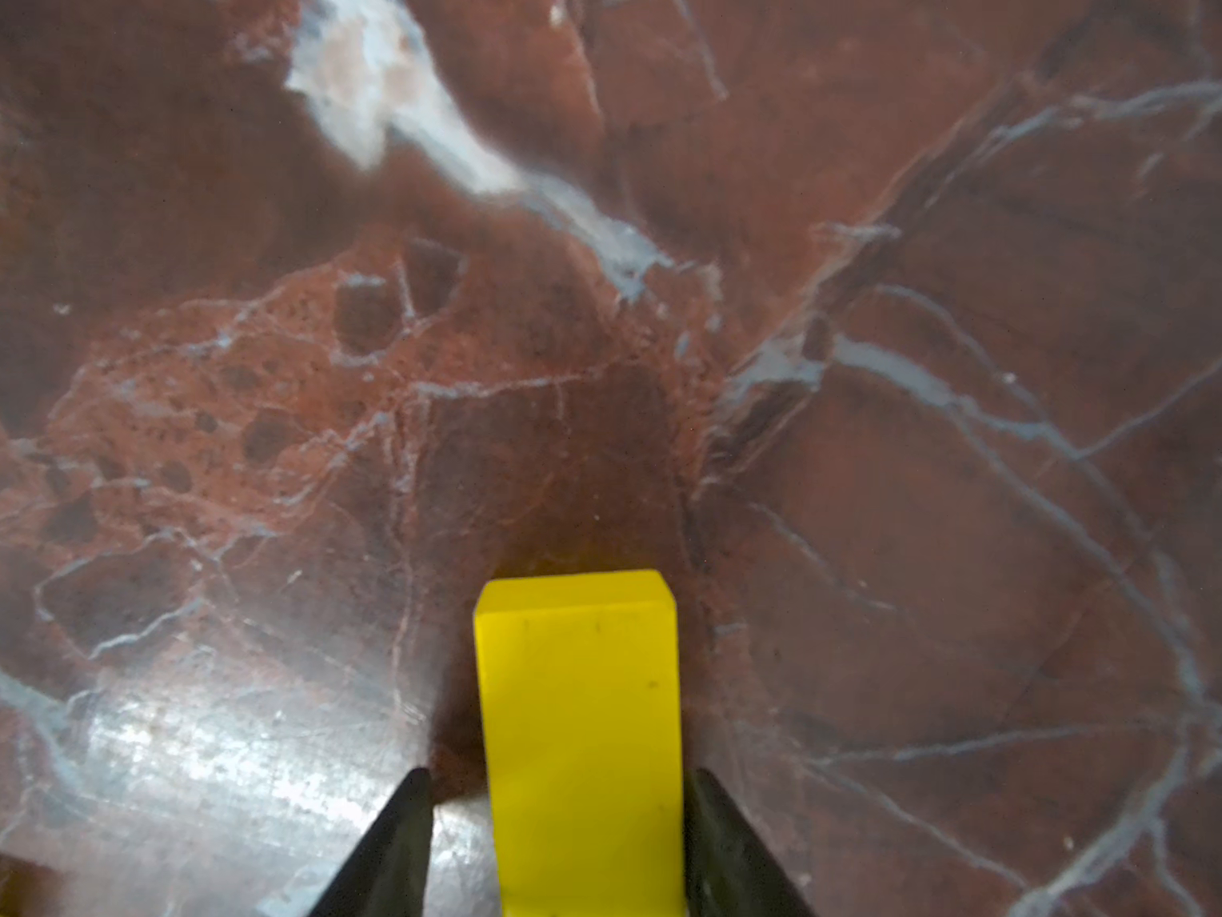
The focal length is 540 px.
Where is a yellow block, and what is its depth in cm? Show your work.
Location: (575, 638)
Endpoints: (489, 771), (681, 764)
Apparent size = √((681 − 489)² + (771 − 764)²) = 192 px
Actual size ≈ 3.0 cm
Depth = focal length × actual size / apparent size = 540 × 3.0 / 192 = 8.4 cm
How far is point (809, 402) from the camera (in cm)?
9.0
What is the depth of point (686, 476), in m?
0.091
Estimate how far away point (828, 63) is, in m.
0.082
